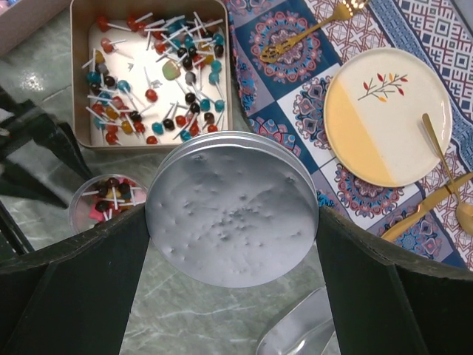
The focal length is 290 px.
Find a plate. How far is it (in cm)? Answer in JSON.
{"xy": [380, 94], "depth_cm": 43.4}
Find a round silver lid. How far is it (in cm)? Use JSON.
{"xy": [232, 208], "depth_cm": 13.2}
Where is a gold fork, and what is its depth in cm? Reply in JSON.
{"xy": [345, 11], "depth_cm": 43.7}
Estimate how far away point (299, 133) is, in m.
0.422
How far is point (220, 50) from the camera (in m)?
0.402
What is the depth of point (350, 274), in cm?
9.9
